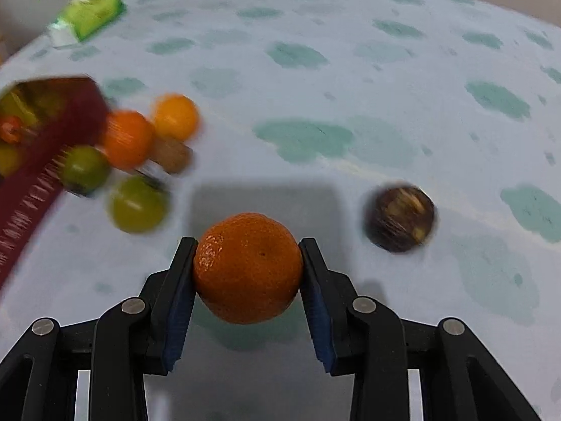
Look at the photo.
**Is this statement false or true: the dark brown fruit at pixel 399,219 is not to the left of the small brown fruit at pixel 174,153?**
true

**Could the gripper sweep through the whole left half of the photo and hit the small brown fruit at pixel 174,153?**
yes

